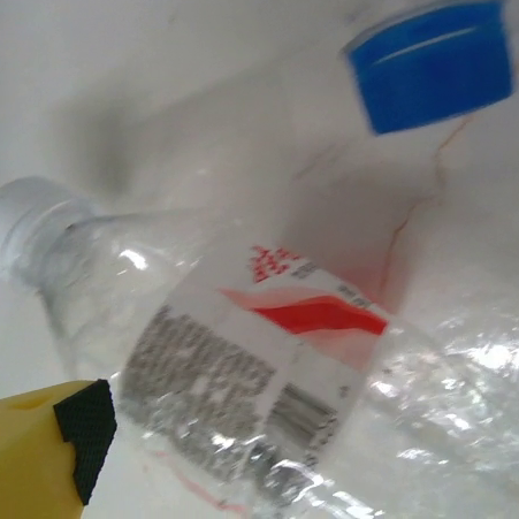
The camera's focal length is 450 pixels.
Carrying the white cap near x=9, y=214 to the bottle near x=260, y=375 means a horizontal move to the right in the frame.
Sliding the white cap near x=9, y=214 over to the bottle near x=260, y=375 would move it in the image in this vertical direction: down.
